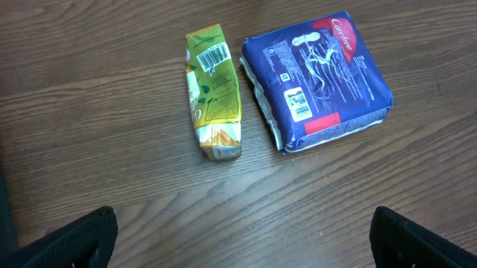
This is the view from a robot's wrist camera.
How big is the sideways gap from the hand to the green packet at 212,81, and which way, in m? Left: 0.026 m
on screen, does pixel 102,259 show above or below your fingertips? Below
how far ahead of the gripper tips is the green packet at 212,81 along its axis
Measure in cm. 16.8 cm
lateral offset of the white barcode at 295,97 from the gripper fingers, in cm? Right: 5.5 cm
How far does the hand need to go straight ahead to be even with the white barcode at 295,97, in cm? 15.7 cm
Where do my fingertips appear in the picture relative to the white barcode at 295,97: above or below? Below
